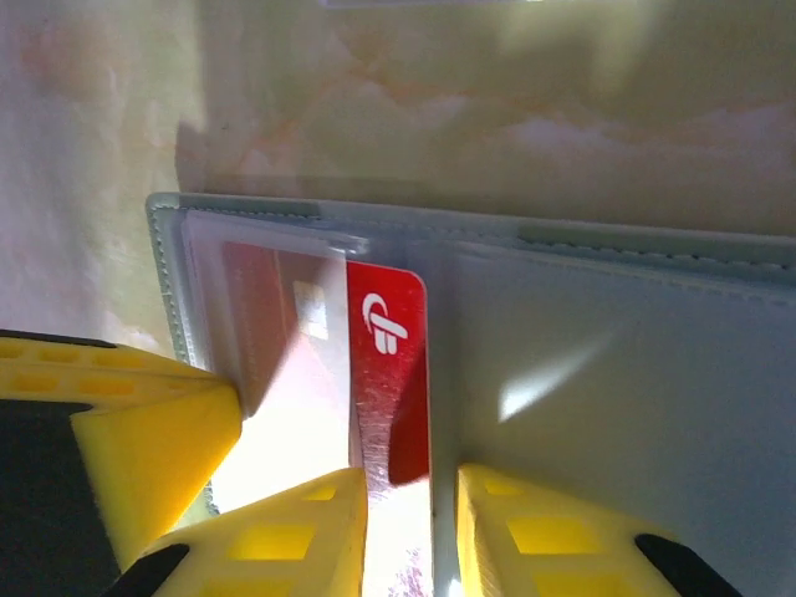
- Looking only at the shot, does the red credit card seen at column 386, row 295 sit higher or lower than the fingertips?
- higher
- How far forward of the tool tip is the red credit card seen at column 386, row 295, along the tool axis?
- 1.0 centimeters
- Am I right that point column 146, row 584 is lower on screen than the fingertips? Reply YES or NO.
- YES
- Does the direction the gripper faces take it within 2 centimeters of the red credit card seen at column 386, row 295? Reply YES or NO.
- NO
